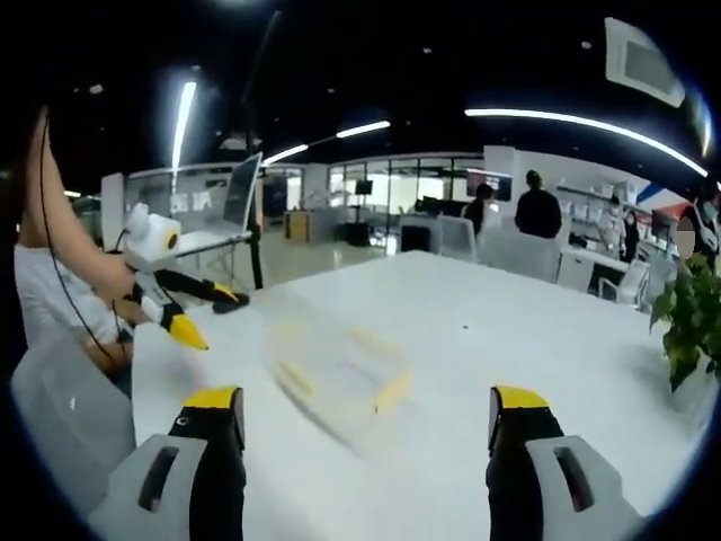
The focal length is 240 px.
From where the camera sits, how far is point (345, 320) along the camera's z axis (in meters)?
0.495

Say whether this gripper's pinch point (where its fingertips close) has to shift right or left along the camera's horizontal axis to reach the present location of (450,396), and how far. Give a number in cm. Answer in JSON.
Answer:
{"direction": "right", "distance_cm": 10.8}

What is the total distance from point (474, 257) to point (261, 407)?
201.7cm

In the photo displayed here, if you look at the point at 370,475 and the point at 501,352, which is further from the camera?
the point at 501,352

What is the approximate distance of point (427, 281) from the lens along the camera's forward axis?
76.4cm

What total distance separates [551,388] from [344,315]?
441 mm

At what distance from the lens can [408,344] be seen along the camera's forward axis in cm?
41.4

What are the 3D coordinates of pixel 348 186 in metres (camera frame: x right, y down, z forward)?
(-0.353, -2.064, 5.112)

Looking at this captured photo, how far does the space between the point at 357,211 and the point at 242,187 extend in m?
4.364

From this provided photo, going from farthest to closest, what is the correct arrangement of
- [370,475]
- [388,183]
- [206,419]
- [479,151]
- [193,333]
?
1. [388,183]
2. [479,151]
3. [193,333]
4. [370,475]
5. [206,419]

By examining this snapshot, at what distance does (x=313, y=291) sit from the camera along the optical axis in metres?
0.647

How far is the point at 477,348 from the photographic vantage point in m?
0.394

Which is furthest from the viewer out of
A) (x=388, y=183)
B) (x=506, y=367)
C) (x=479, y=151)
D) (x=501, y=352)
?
(x=388, y=183)

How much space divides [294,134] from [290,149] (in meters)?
0.448

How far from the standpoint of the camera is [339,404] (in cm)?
27.6

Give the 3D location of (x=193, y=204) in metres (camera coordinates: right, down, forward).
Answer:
(-3.185, -1.366, 3.454)

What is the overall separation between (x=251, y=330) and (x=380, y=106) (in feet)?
14.185

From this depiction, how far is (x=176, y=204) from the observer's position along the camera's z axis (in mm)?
3261

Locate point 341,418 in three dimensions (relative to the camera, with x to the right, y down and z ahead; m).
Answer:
(-0.027, 0.171, 0.253)

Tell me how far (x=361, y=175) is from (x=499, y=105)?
131.42 inches

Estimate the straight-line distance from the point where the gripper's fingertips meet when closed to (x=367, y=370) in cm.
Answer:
23.4

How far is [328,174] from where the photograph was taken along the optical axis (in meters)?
5.200

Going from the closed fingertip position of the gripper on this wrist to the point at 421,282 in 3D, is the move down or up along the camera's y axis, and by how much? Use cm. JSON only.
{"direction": "up", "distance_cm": 4.1}

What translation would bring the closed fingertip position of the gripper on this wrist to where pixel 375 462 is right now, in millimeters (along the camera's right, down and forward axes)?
(1, 137, 66)

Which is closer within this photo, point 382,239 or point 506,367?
point 506,367

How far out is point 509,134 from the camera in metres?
3.322

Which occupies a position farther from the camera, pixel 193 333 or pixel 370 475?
pixel 193 333
